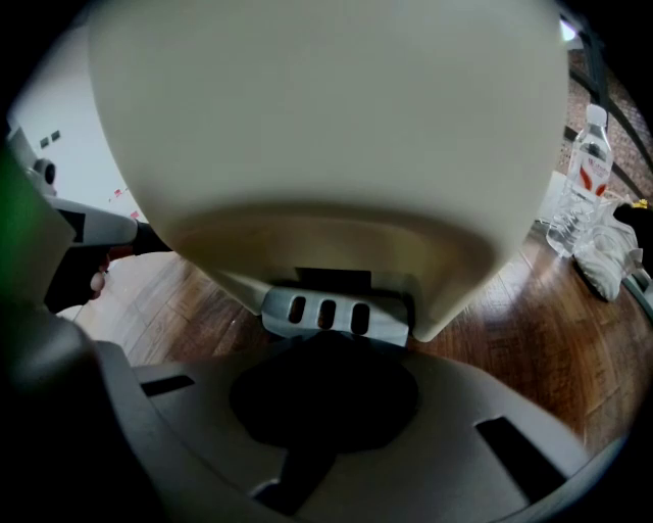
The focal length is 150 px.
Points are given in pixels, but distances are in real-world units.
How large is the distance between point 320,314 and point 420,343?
84 millimetres

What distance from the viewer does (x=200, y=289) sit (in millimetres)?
187

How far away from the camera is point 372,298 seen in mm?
108

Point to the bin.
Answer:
[328, 123]

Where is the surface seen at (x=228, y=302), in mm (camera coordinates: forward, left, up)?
(160, 116, -50)

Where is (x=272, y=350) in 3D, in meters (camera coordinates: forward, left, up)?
(0.082, 0.032, -0.054)

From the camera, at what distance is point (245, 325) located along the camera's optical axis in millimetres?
134

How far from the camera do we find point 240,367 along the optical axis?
6.4cm

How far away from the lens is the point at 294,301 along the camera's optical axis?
112 millimetres

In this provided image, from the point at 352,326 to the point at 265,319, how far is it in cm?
6.6

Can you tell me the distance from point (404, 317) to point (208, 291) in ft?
0.77

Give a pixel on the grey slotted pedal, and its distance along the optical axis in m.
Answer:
(328, 315), 0.108 m

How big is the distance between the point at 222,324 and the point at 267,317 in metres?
0.07

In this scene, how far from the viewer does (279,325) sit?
108mm

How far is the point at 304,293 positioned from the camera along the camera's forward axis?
0.367 ft

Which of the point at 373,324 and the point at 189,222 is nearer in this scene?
the point at 189,222

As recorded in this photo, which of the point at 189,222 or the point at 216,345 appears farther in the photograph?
the point at 216,345

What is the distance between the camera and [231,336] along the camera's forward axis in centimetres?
12.6
